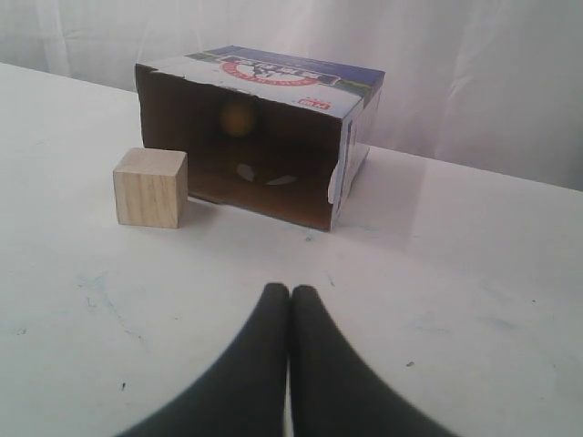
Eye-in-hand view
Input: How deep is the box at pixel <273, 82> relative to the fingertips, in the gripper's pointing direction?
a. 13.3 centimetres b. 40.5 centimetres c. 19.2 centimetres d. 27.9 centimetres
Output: b
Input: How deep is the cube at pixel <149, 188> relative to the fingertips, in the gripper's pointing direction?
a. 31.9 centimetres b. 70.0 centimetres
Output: a
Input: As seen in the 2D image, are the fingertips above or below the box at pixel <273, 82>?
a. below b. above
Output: a
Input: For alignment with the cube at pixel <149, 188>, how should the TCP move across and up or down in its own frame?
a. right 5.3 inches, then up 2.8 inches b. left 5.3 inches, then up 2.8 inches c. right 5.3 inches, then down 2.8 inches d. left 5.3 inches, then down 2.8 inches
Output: d
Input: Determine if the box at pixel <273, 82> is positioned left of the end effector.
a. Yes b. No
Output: a
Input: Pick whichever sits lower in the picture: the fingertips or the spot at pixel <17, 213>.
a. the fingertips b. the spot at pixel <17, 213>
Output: a
